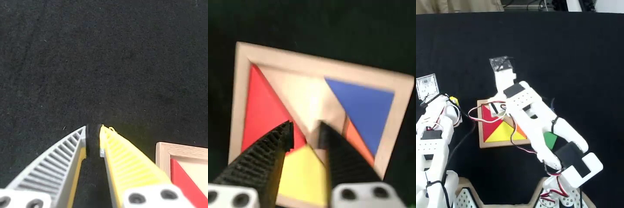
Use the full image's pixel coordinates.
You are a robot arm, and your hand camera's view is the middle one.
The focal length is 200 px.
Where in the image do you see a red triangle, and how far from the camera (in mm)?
(262, 108), 155 mm

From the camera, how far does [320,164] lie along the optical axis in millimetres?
163

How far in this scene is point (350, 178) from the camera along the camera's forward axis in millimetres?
86

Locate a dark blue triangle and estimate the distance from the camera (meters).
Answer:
(361, 102), 0.151 meters

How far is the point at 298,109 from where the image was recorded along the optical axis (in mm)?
157

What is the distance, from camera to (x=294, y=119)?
0.159 metres

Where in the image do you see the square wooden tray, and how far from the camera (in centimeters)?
[322,65], 14.7 centimeters

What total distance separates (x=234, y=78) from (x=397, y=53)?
4.97 inches

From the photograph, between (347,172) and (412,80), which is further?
(412,80)

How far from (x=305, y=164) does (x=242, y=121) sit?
0.206 ft

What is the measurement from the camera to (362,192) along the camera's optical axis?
0.252 ft

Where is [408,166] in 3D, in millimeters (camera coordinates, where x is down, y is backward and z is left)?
(52, -166, -80)

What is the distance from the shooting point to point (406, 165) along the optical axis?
0.546 feet

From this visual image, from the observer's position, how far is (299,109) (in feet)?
0.515

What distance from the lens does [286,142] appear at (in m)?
0.121

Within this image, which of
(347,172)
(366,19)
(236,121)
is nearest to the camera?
(347,172)

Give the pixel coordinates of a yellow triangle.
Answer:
(299,173)

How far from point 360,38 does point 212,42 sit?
114mm

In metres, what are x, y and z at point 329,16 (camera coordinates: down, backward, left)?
(-0.063, -0.142, -0.012)

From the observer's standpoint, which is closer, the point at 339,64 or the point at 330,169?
the point at 330,169

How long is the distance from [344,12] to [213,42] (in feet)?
0.336
